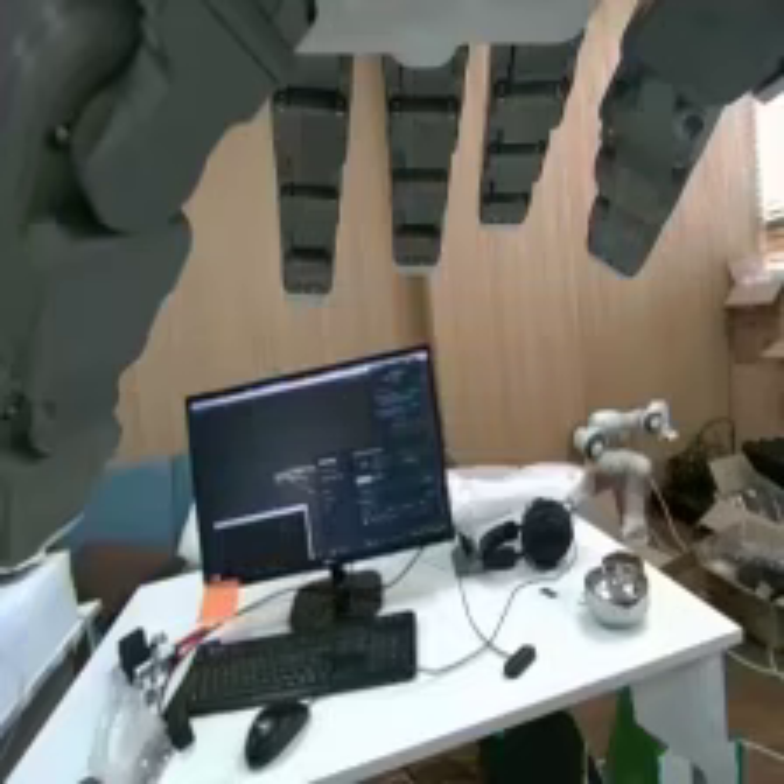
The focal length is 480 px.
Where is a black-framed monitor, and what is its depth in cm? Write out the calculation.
Location: (320, 463)
Edge pixels: (193, 494), (440, 442)
Size in the image = √((440 - 193)² + (494 - 442)²) = 252 px
True size ≈ 53.0 cm
Distance = focal length · true size / size in the image = 480 · 53.0 / 252 = 101.0 cm
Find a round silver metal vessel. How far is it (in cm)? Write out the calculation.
Location: (617, 593)
Edge pixels: (616, 551), (616, 628)
Size in the image = 628 - 551 = 77 px
True size ≈ 13.1 cm
Distance = focal length · true size / size in the image = 480 · 13.1 / 77 = 81.7 cm
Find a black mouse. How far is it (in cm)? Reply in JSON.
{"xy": [274, 733], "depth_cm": 69.5}
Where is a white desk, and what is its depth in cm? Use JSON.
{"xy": [509, 652], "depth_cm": 82.0}
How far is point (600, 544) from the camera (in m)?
1.084
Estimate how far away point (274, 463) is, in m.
1.018
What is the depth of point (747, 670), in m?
1.828
